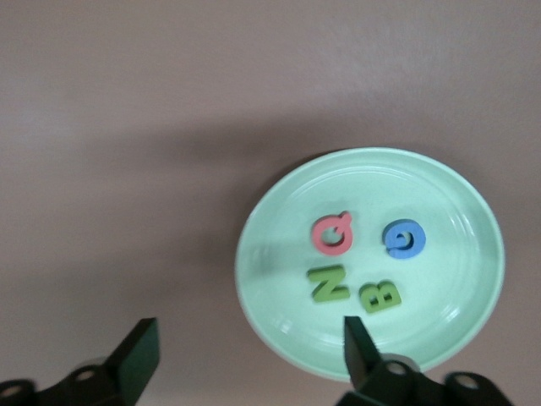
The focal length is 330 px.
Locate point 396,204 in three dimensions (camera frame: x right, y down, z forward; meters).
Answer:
(0.095, 0.000, 0.250)

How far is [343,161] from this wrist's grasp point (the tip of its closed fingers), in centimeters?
12.9

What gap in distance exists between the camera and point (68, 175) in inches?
10.69

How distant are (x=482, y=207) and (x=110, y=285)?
313 millimetres

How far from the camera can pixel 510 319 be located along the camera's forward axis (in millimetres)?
273

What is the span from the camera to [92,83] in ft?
0.810

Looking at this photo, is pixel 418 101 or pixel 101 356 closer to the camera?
pixel 418 101

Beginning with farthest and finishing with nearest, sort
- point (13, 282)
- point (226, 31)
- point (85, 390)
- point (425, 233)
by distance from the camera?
point (13, 282) > point (425, 233) > point (226, 31) > point (85, 390)

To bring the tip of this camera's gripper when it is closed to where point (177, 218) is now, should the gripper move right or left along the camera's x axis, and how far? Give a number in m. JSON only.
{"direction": "left", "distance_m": 0.069}

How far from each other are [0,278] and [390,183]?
14.35 inches

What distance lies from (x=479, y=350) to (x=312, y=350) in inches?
5.81

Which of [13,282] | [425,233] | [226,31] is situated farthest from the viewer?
[13,282]

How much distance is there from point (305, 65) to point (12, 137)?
0.244 meters

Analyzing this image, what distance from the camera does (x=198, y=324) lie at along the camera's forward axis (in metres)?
0.304

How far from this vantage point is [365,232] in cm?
26.0

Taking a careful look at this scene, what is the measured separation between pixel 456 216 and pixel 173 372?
296 millimetres

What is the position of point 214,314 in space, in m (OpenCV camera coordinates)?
(-0.053, 0.101, 0.300)

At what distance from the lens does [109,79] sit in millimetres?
245

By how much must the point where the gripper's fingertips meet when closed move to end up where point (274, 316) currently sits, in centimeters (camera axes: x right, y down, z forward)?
(1.2, 3.6, 11.4)

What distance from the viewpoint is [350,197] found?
252 mm

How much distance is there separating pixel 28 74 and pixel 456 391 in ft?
1.068

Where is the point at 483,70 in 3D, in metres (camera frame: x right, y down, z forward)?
(0.144, -0.091, 0.220)

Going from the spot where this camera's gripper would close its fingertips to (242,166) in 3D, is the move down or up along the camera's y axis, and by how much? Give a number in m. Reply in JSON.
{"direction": "up", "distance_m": 0.090}

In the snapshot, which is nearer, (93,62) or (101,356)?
(93,62)

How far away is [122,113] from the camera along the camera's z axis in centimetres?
25.2

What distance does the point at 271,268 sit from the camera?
10.83 inches

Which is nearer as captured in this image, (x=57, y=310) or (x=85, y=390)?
(x=85, y=390)
